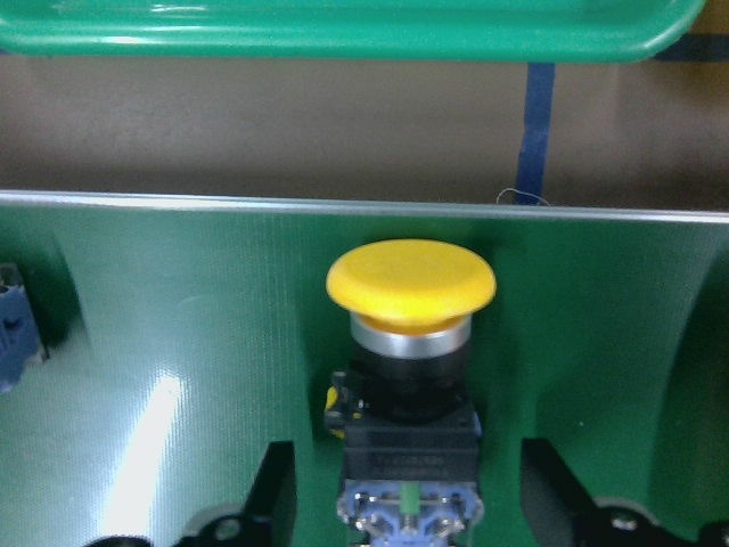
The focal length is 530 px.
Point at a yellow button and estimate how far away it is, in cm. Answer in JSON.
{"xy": [411, 285], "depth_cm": 13.0}
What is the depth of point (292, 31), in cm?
17.3
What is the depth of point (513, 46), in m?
0.17
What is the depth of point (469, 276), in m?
0.13
